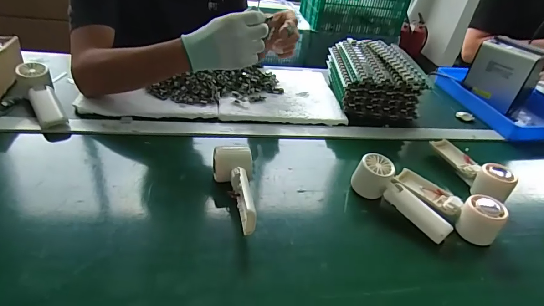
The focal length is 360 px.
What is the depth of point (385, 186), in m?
0.530
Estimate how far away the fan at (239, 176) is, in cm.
51.2
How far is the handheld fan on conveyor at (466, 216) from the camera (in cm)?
55.9
